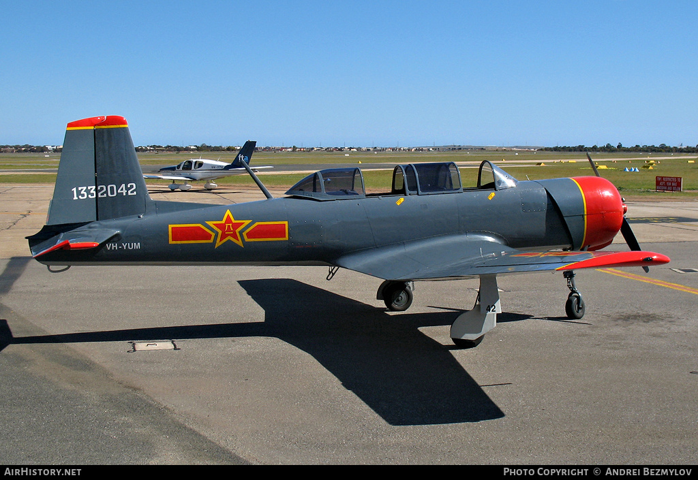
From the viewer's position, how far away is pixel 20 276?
12188mm

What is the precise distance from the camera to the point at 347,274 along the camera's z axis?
511 inches

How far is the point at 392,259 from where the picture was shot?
830 centimetres

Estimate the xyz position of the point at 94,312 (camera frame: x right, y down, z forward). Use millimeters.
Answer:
(-4225, 1210, 9492)

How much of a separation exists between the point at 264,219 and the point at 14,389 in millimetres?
3781

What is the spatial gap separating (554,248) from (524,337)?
5.67 feet

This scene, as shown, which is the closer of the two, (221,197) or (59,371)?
(59,371)

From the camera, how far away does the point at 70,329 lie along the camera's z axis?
859 centimetres

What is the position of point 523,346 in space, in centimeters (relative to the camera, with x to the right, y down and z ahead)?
(243, 148, 794)

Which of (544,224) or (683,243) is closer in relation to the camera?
(544,224)

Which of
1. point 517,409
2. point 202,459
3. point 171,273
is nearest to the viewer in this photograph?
point 202,459

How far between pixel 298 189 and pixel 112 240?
2.87 metres

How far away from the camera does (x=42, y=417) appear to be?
18.8 ft

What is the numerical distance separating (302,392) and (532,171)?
181 ft

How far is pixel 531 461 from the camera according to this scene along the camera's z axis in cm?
492

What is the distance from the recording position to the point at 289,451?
5098 mm

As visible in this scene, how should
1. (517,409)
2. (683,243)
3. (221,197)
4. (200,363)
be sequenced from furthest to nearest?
(221,197), (683,243), (200,363), (517,409)

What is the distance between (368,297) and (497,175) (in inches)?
130

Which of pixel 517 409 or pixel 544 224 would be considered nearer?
pixel 517 409

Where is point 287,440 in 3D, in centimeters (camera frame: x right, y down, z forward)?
(-57, 186, 530)

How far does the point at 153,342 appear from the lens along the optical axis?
8.07 metres

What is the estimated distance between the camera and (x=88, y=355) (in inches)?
295

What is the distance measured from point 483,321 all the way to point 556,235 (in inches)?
97.2
